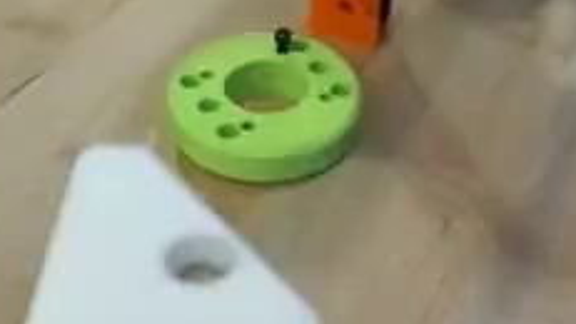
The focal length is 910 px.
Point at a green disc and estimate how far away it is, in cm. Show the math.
Pixel: (265, 103)
Opposite edges: (168, 108), (360, 108)
Size in the image = 360 - 168 = 192 px
Actual size ≈ 8.5 cm
Depth = focal length * actual size / size in the image = 910 * 8.5 / 192 = 40.3 cm
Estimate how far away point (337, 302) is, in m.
0.345
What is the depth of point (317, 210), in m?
0.382
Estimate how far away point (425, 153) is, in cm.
41.3
